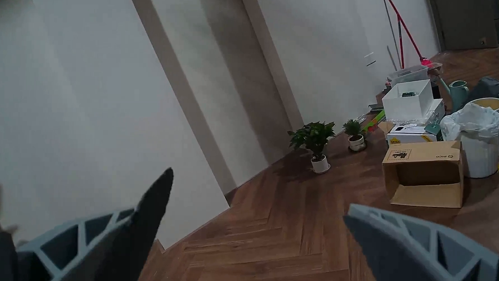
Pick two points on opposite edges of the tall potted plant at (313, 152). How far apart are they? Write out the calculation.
Physical size ~ 34.9 cm
Edges: (310, 123), (315, 172)
Size in the image = sqrt((315 - 310)**2 + (172 - 123)**2) = 49 px
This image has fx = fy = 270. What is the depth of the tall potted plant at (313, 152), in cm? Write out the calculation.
Depth = focal length * physical size / size in the image = 270 * 34.9 / 49 = 192.3 cm
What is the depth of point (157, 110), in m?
1.578
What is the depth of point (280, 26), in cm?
195.1
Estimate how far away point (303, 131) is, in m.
1.925
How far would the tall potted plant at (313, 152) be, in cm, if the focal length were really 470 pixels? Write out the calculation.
Depth = focal length * physical size / size in the image = 470 * 34.9 / 49 = 334.8 cm
